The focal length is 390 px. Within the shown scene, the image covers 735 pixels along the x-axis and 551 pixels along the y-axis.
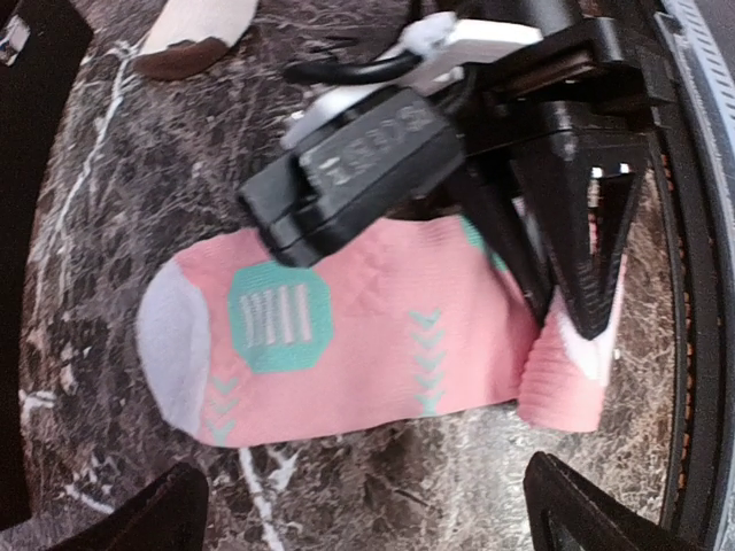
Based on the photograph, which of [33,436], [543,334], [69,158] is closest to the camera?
[543,334]

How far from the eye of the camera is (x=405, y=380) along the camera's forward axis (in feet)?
0.503

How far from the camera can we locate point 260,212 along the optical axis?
0.083m

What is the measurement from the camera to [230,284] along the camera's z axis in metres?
0.161

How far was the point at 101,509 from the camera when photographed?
0.159 m

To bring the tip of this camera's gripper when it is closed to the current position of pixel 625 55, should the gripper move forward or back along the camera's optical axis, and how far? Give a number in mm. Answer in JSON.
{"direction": "back", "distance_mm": 18}

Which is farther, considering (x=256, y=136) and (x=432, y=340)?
(x=256, y=136)

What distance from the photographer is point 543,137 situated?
99 mm

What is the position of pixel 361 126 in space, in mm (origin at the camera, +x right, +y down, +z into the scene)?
(1, -33, 83)

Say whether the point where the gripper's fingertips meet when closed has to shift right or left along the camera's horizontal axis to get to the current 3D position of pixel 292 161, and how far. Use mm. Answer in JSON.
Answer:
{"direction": "left", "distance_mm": 17}

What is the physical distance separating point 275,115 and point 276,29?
0.222 ft

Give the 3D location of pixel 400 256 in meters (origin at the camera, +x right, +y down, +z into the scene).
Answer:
(0.017, -0.008, 0.156)

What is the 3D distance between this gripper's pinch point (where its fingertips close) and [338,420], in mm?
64

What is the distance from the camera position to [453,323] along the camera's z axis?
6.05 inches

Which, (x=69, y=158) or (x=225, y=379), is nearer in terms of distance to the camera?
(x=225, y=379)

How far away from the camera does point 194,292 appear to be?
0.159 meters

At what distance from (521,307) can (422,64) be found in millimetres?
114

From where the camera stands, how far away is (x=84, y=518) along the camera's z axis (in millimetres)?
158

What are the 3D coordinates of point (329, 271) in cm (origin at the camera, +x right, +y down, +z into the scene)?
(-1.2, -0.2, 15.9)

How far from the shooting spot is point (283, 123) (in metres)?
0.191

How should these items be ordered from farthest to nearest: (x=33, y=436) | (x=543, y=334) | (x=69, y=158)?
1. (x=69, y=158)
2. (x=33, y=436)
3. (x=543, y=334)

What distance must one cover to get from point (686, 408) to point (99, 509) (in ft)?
1.075

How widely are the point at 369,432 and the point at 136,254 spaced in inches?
5.72

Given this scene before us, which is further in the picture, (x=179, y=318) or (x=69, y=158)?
(x=69, y=158)

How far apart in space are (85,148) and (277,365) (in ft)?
0.605

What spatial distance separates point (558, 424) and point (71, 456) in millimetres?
242

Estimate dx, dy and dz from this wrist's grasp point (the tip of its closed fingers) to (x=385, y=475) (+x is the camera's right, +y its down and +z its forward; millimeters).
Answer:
(10, 34, 67)
